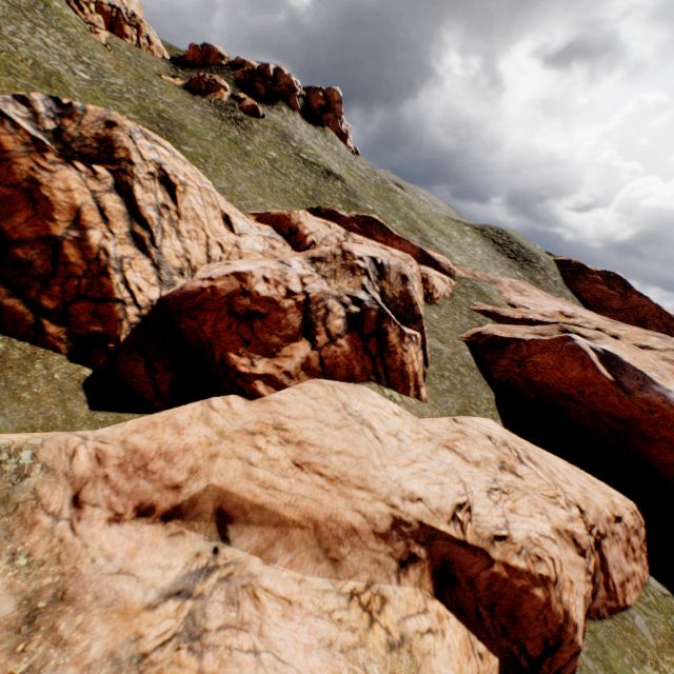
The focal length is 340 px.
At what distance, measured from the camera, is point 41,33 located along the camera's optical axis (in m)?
35.6

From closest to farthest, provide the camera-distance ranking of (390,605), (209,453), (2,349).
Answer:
1. (390,605)
2. (209,453)
3. (2,349)

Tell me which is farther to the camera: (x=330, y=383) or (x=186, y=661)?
(x=330, y=383)

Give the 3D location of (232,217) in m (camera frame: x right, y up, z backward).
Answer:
(-7.04, 8.04, -22.66)

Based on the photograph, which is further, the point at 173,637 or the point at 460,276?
the point at 460,276

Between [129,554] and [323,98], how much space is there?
74.4 m

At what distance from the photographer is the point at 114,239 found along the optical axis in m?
14.3

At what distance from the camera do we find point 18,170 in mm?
12930

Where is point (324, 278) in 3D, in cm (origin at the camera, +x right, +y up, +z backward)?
(-63, 305, -1756)

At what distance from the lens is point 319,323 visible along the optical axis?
15852mm

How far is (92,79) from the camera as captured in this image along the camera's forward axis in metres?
35.8

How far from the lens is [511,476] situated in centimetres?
1388

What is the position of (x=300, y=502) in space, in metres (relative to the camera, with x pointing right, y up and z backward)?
(-1.11, -5.08, -10.33)

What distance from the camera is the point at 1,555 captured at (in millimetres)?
7832

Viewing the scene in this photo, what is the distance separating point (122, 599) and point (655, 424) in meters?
28.3

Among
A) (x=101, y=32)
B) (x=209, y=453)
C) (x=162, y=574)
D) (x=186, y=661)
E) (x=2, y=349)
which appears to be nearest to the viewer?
(x=186, y=661)

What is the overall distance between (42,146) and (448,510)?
67.7 feet

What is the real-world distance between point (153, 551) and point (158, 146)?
1874 centimetres

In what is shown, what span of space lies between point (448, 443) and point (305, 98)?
231ft

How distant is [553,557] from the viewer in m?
10.4

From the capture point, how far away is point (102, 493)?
9.51 metres

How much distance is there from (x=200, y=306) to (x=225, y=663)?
10776 mm

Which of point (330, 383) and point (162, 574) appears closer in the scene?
point (162, 574)
